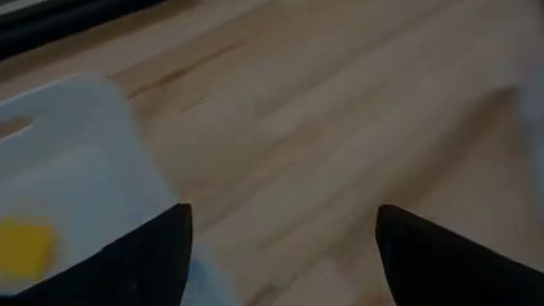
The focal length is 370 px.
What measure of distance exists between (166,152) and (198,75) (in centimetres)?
7.4

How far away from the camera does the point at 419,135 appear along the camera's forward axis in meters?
0.378

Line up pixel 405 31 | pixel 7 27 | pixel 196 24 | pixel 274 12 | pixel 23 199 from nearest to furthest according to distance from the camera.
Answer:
1. pixel 23 199
2. pixel 7 27
3. pixel 196 24
4. pixel 274 12
5. pixel 405 31

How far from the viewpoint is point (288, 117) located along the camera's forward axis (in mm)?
327

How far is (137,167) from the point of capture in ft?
0.863

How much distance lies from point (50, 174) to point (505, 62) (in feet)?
1.680

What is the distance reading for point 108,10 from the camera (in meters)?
0.290

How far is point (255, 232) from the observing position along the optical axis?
28.0 cm

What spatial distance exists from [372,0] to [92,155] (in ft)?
1.108

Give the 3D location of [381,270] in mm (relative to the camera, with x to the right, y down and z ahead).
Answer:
(90, 97, 309)

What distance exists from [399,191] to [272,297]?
15.6cm

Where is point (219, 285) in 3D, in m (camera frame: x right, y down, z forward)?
(-0.036, 0.091, 0.251)

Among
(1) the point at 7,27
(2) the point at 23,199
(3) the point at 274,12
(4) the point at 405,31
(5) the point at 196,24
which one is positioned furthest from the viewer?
(4) the point at 405,31

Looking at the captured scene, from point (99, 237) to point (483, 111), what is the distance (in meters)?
0.412

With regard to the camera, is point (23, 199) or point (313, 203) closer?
point (23, 199)

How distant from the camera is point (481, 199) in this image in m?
0.380

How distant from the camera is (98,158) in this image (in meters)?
0.255

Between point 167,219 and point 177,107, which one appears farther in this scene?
point 177,107

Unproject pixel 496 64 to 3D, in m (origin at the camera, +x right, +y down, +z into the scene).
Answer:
(0.273, -0.107, 0.465)

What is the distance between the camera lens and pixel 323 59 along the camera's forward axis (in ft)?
1.201

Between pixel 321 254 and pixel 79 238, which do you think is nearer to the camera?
pixel 79 238

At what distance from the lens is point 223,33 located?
333 mm

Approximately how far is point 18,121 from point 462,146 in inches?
15.41
